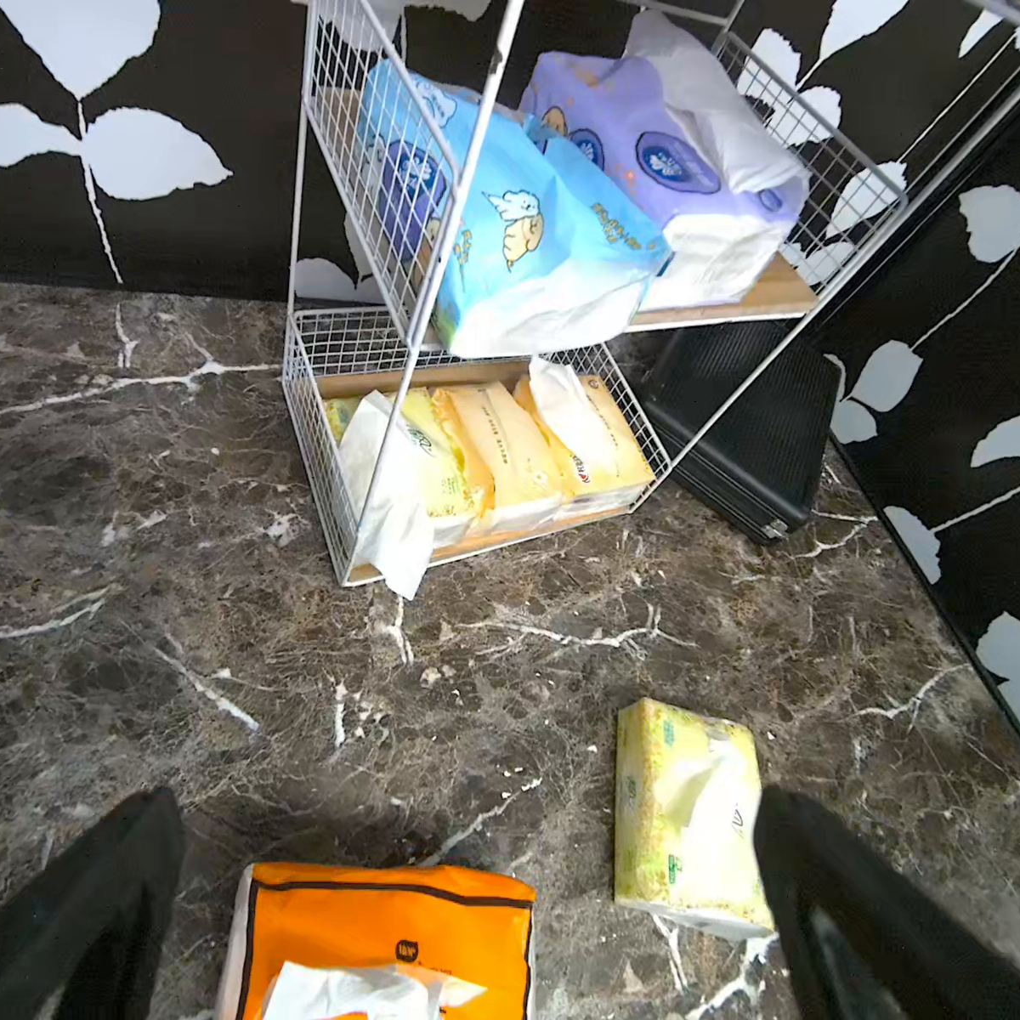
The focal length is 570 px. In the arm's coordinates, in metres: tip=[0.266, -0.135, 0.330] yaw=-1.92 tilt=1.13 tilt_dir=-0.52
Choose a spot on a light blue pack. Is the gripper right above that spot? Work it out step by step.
Light blue pack: pixel (558, 249)
Where the gripper would land: (320, 902)
Offset right in the picture ≈ 0.040 m
Offset up in the picture ≈ 0.199 m
Picture right, in the arm's axes = (cos(yaw), sin(yaw)) = (cos(-1.92), sin(-1.92)) = (-0.342, -0.940)
Picture up, in the arm's axes = (-sin(yaw), cos(yaw)) = (0.940, -0.342)
Move = offset right × picture right + offset up × picture up = 0.040 × (-0.342, -0.940) + 0.199 × (0.940, -0.342) = (0.173, -0.106) m
Target = tip + move = (0.266, -0.135) + (0.173, -0.106) = (0.439, -0.241) m
Length of the move = √(0.173² + (-0.106)²) = 0.203 m
Lined up (within 0.02 m)? 0.203 ≥ 0.02, so no
